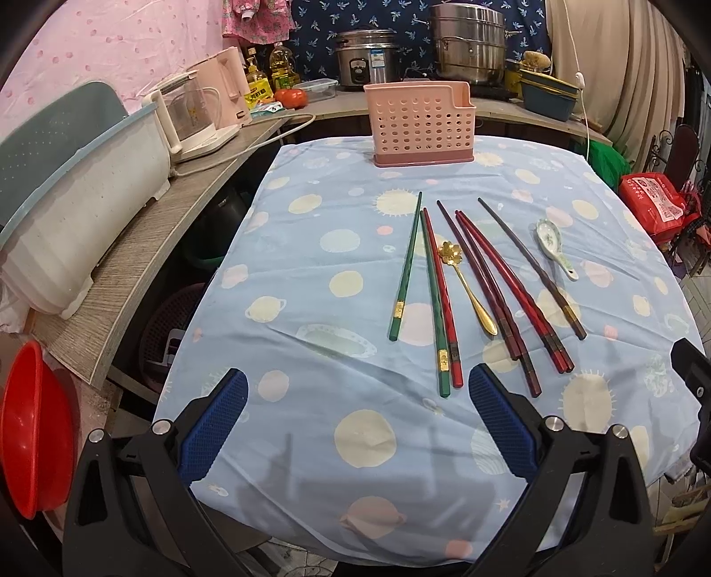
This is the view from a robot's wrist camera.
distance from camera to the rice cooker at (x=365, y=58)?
About 72.0 cm
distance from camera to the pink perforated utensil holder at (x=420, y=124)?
About 38.3 cm
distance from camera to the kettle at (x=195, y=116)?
About 46.4 cm
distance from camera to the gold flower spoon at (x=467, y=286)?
About 25.9 cm
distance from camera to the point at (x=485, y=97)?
About 71.0 cm
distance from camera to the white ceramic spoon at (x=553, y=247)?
About 27.2 cm
